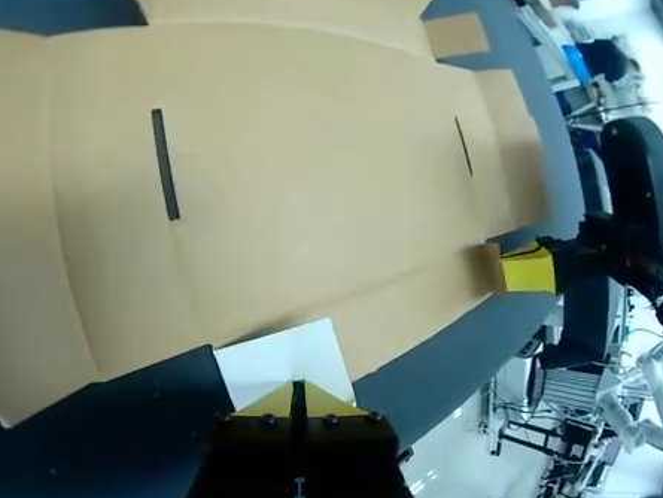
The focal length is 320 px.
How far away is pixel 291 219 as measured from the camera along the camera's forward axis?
125mm

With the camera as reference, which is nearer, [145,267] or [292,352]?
[145,267]

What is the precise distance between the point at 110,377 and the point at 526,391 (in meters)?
1.737

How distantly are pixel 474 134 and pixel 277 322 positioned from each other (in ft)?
0.668

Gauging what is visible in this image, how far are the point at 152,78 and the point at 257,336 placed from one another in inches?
4.40

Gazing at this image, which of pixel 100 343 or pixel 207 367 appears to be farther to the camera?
pixel 207 367

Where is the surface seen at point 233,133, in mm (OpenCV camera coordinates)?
(-38, -46, 114)

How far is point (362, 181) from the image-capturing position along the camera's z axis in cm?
14.7

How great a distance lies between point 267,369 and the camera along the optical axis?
109mm

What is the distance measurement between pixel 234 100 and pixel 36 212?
0.089 metres

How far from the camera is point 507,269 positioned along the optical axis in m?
0.190

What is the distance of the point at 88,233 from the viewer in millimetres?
82

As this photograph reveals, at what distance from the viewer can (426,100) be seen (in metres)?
0.186

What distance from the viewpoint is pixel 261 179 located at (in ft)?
0.391

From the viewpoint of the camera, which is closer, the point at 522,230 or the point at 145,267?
the point at 145,267

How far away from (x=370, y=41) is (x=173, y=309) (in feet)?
0.605

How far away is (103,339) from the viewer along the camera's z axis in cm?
8.1

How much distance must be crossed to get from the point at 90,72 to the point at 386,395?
0.201 meters

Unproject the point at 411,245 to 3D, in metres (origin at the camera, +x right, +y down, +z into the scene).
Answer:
(0.042, -0.002, 0.162)

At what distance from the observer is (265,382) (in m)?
0.109

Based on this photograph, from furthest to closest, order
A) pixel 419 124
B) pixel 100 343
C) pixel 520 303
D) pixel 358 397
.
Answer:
pixel 520 303
pixel 419 124
pixel 358 397
pixel 100 343

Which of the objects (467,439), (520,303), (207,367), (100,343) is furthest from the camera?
(467,439)

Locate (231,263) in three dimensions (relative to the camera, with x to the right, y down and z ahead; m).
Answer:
(-0.036, 0.005, 0.110)
